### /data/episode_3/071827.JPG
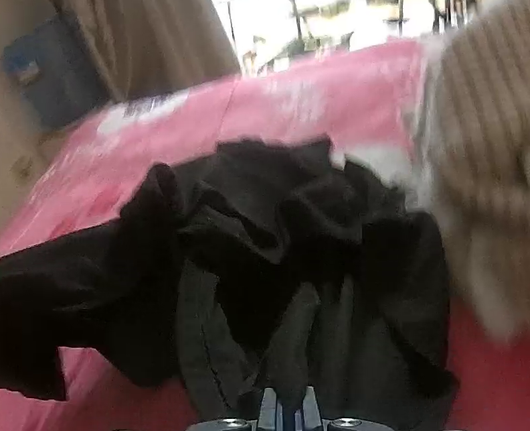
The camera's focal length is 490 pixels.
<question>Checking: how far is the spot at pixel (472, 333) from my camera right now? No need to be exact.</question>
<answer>approx. 285 millimeters</answer>
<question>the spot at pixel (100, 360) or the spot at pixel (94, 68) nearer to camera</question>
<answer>the spot at pixel (100, 360)</answer>
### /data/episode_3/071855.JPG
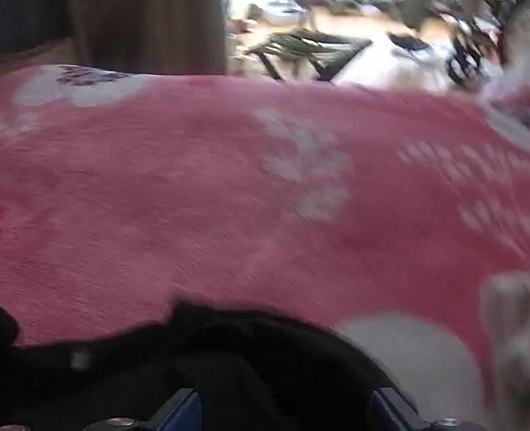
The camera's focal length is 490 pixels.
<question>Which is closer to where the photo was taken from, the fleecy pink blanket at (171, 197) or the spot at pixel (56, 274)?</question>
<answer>the spot at pixel (56, 274)</answer>
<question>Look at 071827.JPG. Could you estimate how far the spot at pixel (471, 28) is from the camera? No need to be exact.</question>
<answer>approx. 354 millimeters</answer>
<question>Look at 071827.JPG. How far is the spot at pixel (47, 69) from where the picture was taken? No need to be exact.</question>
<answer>approx. 1557 millimeters</answer>
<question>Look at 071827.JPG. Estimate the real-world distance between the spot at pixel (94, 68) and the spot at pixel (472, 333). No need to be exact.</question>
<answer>approx. 1689 millimeters</answer>
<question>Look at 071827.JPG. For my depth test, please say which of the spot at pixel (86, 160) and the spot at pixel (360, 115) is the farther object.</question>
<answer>the spot at pixel (86, 160)</answer>
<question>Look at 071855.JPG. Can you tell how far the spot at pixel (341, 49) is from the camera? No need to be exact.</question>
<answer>approx. 1326 millimeters</answer>
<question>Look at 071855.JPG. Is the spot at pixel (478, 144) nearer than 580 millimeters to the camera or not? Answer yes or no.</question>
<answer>yes</answer>
